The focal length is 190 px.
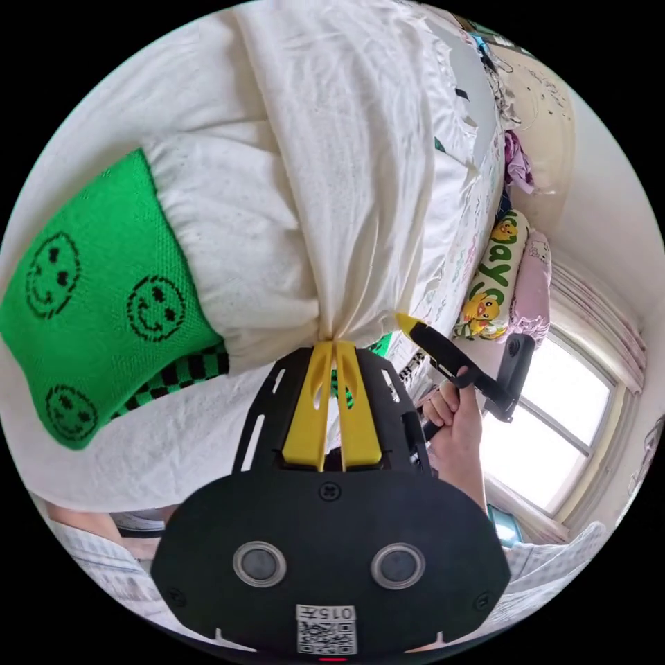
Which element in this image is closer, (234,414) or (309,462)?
(309,462)

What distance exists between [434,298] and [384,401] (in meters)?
0.443

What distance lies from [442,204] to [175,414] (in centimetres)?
40.3

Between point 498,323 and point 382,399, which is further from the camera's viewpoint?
point 498,323

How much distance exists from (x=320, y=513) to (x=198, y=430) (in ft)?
0.371

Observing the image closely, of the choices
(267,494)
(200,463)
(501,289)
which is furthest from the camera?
(501,289)

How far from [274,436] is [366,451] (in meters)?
0.034

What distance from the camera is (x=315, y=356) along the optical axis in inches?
4.30

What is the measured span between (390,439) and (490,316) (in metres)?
1.167

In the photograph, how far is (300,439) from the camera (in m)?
0.066

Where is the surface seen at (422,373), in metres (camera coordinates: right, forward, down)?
(0.409, 0.832, 0.160)

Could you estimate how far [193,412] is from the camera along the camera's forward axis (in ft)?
0.314

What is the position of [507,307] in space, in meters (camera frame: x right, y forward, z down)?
(0.953, 0.804, -0.170)

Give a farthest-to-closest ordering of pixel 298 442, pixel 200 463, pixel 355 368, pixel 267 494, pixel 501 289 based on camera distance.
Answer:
pixel 501 289 → pixel 200 463 → pixel 355 368 → pixel 298 442 → pixel 267 494

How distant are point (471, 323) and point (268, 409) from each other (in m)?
1.314

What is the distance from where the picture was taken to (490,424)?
1219 mm

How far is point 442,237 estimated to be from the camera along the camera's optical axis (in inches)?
11.64

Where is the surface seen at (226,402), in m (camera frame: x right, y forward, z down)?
(-0.072, 0.116, 0.043)

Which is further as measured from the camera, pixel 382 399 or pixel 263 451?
pixel 382 399

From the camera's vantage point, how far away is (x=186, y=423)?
3.73 inches

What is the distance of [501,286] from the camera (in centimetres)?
80.8

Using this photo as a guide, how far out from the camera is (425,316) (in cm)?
45.0

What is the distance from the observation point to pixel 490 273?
859 millimetres
